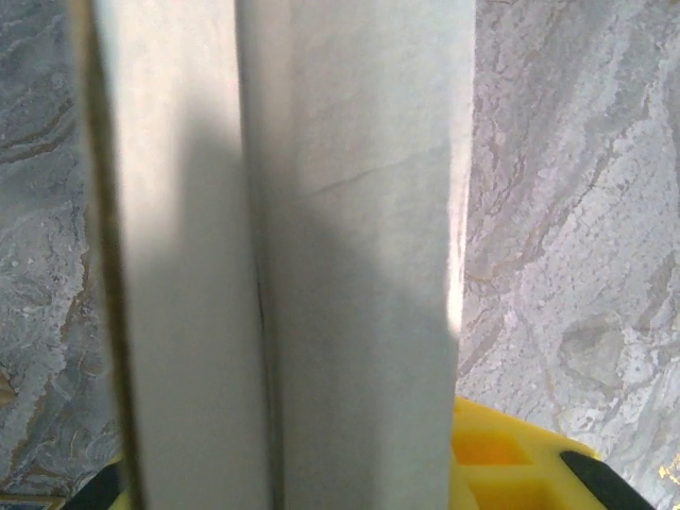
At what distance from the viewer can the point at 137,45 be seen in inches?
1.61

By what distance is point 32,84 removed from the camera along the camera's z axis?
0.173 m

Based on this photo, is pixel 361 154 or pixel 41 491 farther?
pixel 41 491

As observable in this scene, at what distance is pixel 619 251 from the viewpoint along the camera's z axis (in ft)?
0.587

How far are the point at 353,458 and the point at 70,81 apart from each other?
194 millimetres

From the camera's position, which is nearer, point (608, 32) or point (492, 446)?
point (492, 446)

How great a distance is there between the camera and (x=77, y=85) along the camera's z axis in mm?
172

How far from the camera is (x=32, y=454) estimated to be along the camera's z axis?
19.3cm

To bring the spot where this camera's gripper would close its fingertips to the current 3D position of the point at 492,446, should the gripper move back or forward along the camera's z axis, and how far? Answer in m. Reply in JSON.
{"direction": "back", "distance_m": 0.026}

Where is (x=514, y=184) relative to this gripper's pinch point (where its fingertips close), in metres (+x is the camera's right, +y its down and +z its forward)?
(0.070, -0.065, 0.083)

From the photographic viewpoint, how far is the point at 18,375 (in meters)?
0.188

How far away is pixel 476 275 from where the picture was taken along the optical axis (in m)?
0.181

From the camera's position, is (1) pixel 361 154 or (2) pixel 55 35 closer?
(1) pixel 361 154

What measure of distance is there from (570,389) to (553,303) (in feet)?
0.135

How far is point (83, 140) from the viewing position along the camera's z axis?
175mm

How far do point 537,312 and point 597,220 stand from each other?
0.155 ft

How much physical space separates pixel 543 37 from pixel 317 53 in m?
0.163

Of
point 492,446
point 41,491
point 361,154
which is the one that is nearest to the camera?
point 361,154

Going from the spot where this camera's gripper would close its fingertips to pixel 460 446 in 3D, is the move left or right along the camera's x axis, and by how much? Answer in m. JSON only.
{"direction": "right", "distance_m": 0.018}

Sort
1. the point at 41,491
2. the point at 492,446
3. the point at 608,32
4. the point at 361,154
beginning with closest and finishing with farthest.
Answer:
the point at 361,154 < the point at 492,446 < the point at 608,32 < the point at 41,491

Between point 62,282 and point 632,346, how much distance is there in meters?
0.255

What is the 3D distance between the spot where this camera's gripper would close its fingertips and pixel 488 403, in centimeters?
11.9

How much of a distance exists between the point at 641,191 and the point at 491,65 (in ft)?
0.274

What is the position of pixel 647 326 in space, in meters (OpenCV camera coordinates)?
(0.134, 0.032, 0.183)

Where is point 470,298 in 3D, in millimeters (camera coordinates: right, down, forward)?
(55, 19, 182)

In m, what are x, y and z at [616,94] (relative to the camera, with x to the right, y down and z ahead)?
(0.113, -0.067, 0.171)

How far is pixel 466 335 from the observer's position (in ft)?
0.605
